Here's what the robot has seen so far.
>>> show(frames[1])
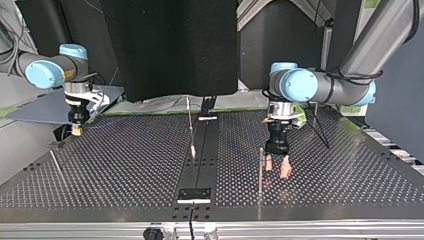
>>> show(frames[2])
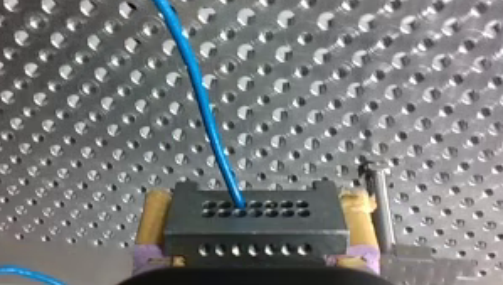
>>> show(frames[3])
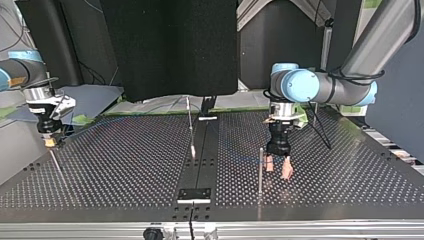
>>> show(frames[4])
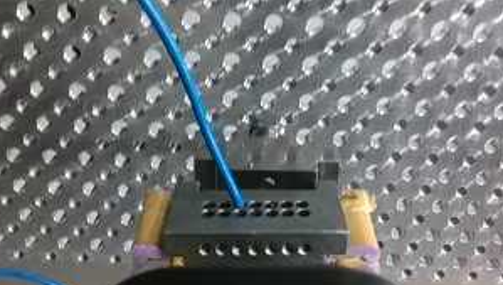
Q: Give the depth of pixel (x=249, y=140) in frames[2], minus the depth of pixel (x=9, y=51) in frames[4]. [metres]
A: 0.051 metres
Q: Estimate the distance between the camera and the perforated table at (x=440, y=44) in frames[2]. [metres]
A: 0.253 metres
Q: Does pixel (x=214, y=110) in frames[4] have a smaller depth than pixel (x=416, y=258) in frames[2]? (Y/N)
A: N
